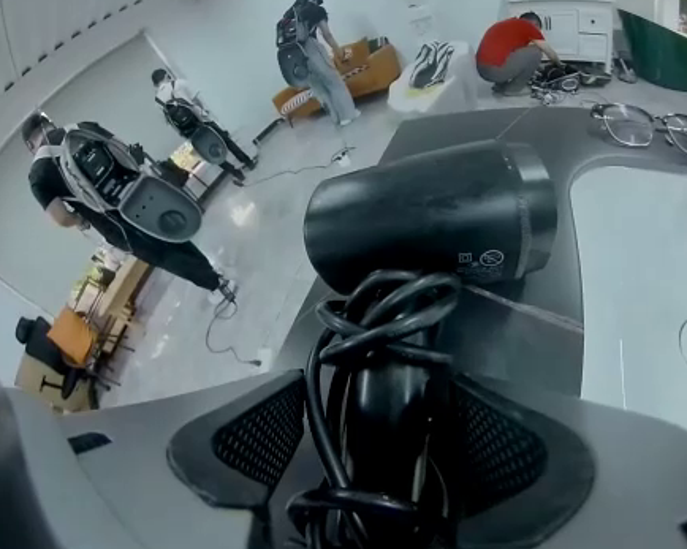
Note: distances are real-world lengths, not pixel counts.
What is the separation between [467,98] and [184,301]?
2.870 m

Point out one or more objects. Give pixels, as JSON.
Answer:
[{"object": "black sink counter", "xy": [497, 128]}, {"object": "black hair dryer", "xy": [432, 230]}]

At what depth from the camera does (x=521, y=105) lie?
124.1cm

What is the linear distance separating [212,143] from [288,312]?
87.21 inches

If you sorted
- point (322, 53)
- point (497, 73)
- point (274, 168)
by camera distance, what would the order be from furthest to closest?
point (274, 168)
point (322, 53)
point (497, 73)

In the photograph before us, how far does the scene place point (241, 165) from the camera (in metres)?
3.002

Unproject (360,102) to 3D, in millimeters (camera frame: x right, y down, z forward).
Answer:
(166, -2188, 2595)

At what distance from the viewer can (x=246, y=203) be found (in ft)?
7.810

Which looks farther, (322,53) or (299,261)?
(322,53)

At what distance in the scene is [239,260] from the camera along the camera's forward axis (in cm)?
182.4

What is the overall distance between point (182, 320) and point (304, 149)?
2065 mm

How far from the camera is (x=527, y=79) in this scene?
3.985 ft

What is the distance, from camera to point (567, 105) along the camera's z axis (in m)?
1.026

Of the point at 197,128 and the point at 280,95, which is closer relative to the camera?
the point at 197,128

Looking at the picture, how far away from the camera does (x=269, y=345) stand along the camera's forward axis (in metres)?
1.225

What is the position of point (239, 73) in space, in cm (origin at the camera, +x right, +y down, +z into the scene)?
(-172.5, -310.2, 292.9)

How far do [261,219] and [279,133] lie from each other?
221.2 cm

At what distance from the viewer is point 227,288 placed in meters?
1.684
